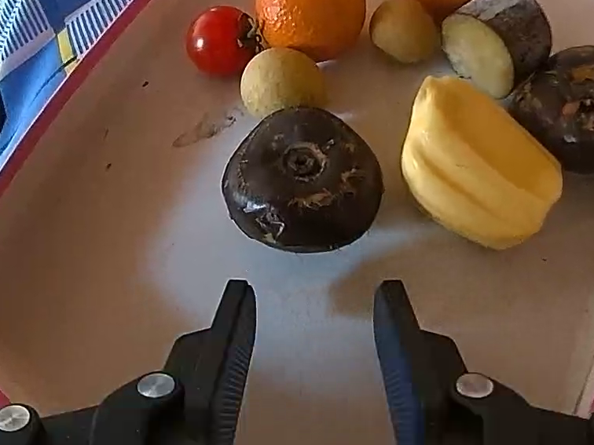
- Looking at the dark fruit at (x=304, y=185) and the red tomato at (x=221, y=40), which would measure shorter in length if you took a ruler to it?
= red tomato
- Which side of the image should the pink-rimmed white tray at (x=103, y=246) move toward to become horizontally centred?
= right
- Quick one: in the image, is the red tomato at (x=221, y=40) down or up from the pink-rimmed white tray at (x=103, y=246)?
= up
